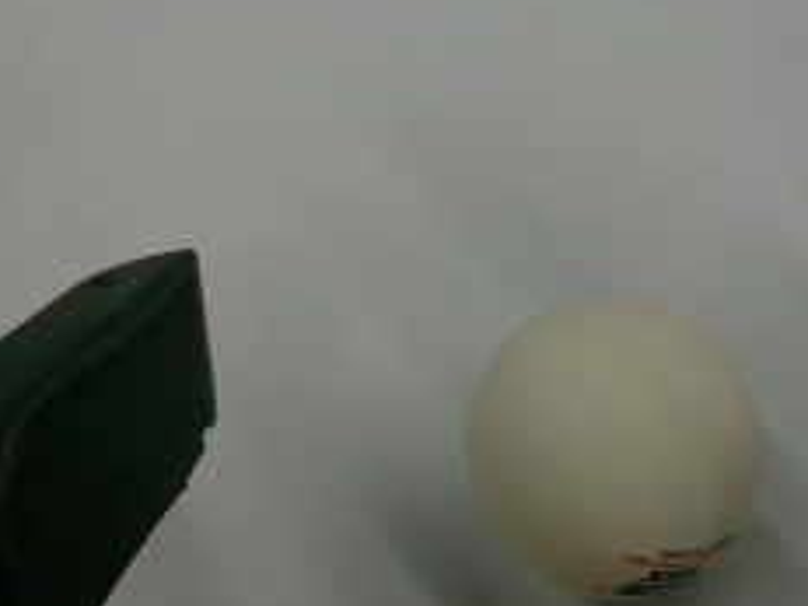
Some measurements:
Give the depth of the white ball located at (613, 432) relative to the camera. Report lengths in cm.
Somewhere near 9.0 cm.
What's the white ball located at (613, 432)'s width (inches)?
My estimate is 1.5 in.
